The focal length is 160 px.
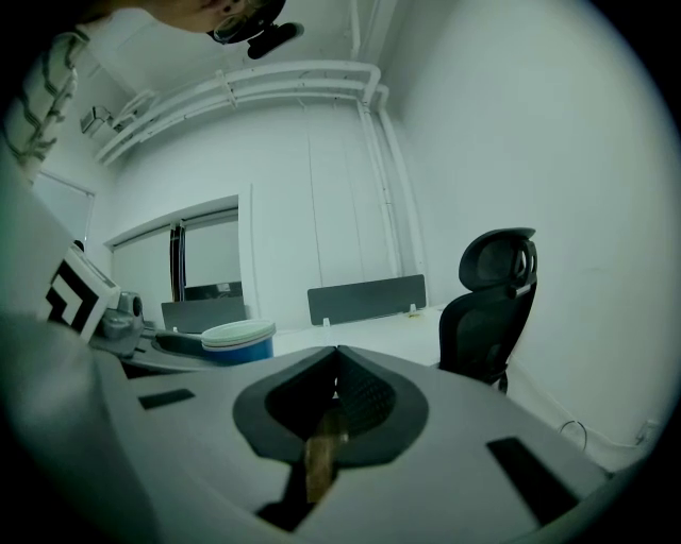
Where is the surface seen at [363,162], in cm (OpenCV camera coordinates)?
(21.4, -90.3, 122.3)

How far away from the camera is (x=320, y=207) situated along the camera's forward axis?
1.153 m

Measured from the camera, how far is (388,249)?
1.124 metres

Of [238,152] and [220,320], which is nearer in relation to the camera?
[220,320]

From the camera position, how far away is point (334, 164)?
3.901 feet

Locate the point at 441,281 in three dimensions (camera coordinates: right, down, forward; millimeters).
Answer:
(800, 107, 1127)

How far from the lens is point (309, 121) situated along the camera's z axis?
119.1cm

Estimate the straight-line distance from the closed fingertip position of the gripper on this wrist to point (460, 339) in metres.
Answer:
0.433

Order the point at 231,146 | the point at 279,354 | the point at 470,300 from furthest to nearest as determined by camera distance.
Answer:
the point at 231,146 → the point at 279,354 → the point at 470,300

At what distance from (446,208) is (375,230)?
55.7cm

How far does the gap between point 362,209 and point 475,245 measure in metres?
0.946

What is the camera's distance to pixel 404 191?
1175 millimetres

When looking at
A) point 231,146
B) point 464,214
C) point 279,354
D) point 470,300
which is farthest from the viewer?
point 231,146

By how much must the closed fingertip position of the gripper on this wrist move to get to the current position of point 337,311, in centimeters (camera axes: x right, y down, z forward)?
(0.3, 23.1, 89.5)

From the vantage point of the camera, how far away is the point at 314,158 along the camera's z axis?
1.171 meters

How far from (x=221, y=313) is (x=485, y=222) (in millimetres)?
1757

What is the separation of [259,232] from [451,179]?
1.420 meters

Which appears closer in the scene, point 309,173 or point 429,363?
point 429,363

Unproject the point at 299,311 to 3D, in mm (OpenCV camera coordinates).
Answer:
(-273, 314, 1090)

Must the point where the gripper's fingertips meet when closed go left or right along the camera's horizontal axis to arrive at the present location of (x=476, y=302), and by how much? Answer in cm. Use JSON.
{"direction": "right", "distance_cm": 34.8}

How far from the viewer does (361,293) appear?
1.016m

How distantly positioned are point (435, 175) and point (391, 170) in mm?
379

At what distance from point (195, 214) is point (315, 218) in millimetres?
1133

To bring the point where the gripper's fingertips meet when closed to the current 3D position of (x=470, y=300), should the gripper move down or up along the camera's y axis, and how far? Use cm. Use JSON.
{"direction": "down", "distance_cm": 2.8}

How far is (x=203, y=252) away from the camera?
118.5 cm

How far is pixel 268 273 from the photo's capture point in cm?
108.0

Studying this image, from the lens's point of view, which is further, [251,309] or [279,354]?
[251,309]
